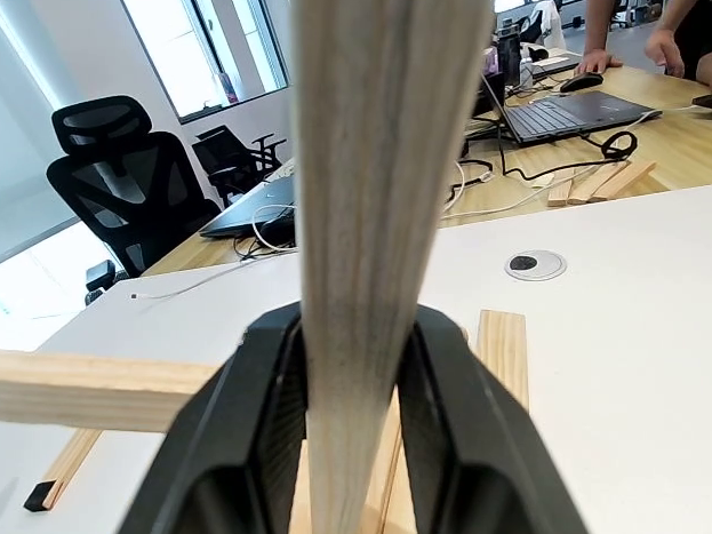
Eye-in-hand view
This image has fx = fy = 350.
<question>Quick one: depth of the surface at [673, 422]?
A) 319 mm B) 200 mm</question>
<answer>B</answer>
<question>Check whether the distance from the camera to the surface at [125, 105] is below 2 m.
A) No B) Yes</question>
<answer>B</answer>
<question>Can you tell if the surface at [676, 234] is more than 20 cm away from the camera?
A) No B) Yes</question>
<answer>B</answer>
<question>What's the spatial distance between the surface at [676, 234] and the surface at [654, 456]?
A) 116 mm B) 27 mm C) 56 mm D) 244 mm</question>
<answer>D</answer>
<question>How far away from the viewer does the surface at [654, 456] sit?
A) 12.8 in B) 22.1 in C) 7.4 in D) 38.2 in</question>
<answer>C</answer>
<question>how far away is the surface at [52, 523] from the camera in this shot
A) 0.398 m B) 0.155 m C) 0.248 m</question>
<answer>C</answer>
